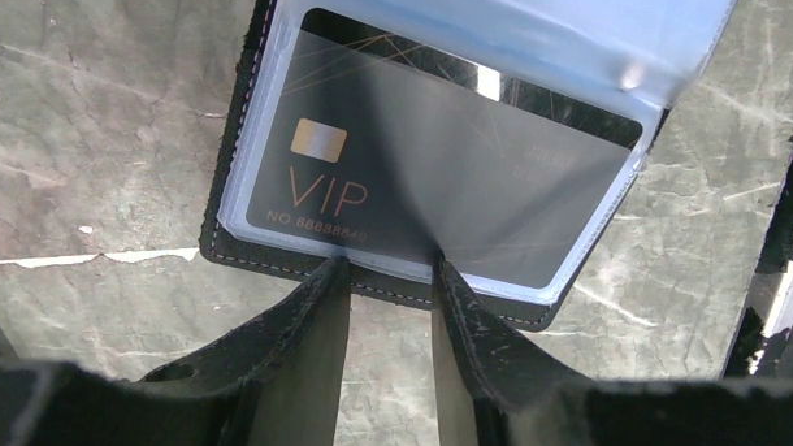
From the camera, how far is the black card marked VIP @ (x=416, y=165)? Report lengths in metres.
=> 0.134
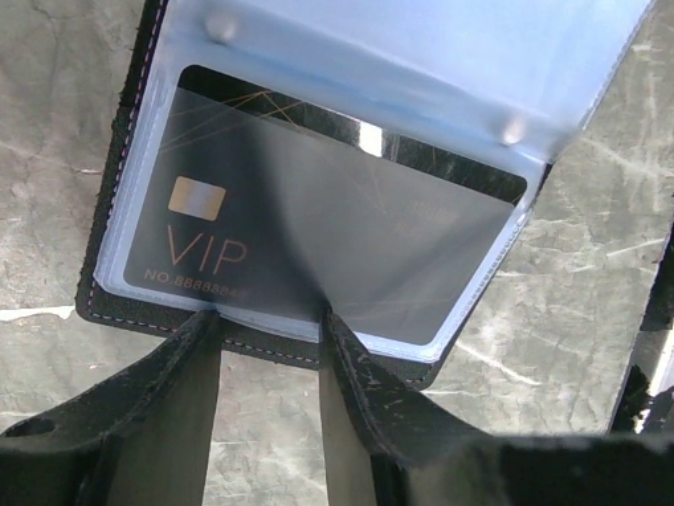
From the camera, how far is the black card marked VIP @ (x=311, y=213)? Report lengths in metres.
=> 0.134
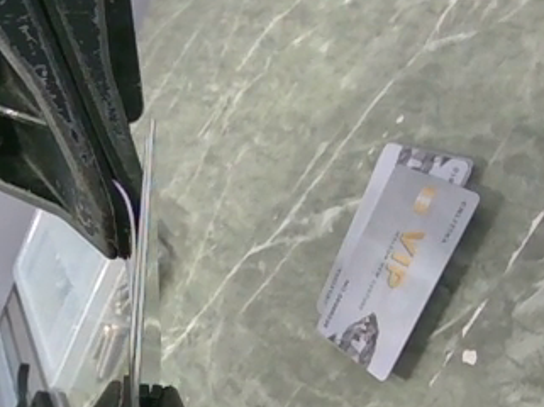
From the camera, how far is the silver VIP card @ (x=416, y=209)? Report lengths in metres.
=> 0.317
